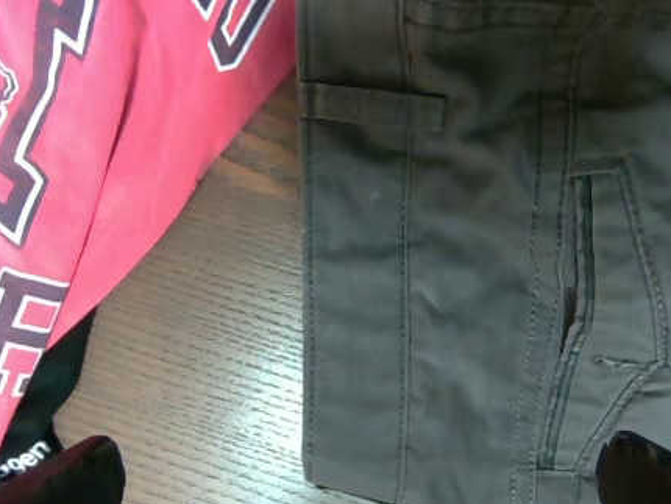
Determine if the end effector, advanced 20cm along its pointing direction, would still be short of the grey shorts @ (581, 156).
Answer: Nope
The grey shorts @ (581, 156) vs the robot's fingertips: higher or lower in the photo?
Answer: Higher
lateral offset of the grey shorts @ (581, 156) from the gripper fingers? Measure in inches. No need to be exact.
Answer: Right by 3in
